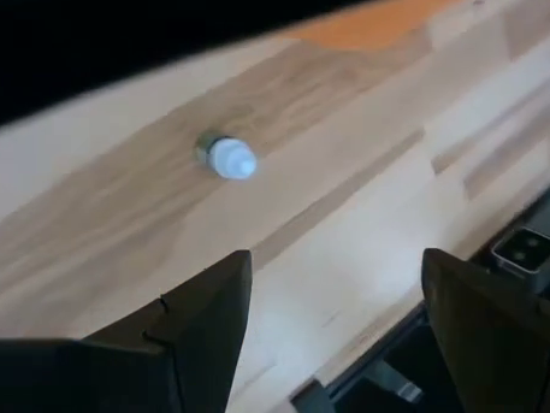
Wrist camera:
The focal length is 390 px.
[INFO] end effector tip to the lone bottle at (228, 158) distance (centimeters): 9
